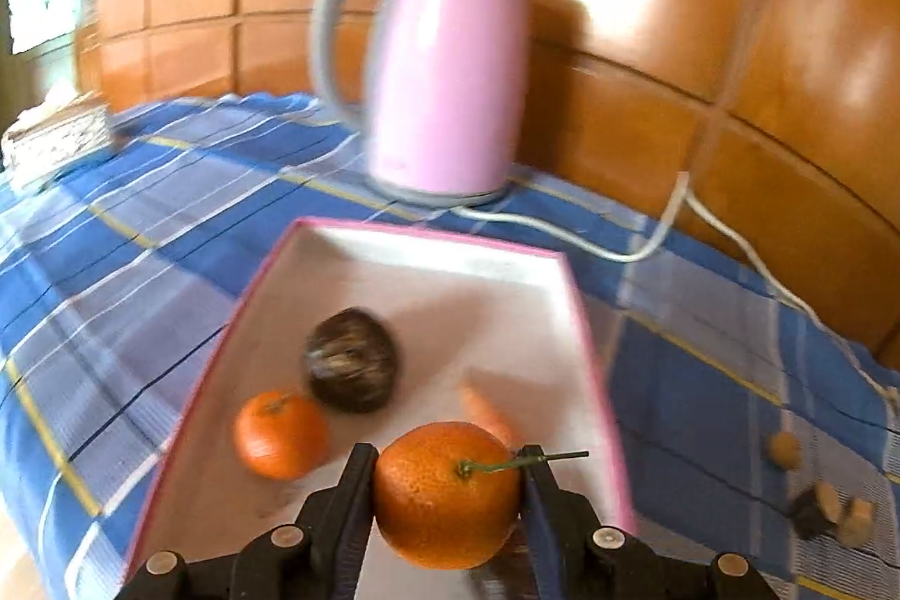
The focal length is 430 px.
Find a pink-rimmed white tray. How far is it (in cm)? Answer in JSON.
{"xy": [421, 268], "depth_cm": 29.7}
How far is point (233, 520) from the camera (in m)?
0.16
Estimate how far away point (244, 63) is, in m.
0.59
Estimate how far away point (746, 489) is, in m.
0.21
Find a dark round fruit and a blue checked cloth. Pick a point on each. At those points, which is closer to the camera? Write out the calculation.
Dark round fruit: at (352, 360), depth ≈ 18.6 cm
Blue checked cloth: at (171, 247), depth ≈ 29.1 cm
Depths: 18.6 < 29.1
Answer: dark round fruit
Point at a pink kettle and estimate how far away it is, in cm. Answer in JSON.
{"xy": [449, 73], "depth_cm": 29.3}
